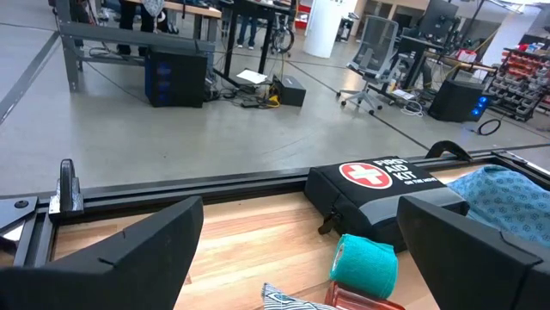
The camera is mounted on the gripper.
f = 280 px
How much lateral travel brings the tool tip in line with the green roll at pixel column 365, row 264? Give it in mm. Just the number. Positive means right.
+70
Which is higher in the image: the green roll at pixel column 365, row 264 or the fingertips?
the fingertips
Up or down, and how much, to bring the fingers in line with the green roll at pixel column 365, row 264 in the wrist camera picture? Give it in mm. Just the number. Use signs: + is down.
+122
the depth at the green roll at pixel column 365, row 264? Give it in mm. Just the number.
252
